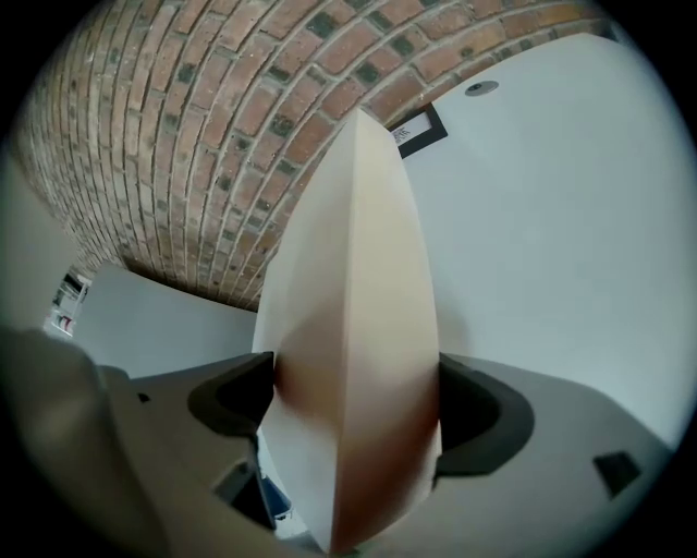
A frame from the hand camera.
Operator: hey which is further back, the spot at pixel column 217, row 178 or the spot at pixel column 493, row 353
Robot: The spot at pixel column 217, row 178
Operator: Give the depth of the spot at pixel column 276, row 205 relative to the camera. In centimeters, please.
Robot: 39.8 cm
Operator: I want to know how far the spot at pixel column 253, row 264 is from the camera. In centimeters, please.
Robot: 58.9 cm
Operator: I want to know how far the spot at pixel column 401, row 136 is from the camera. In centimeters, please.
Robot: 21.9 cm
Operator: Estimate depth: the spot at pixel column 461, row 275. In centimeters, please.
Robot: 13.1 cm
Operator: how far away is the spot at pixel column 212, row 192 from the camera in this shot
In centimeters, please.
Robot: 32.8 cm
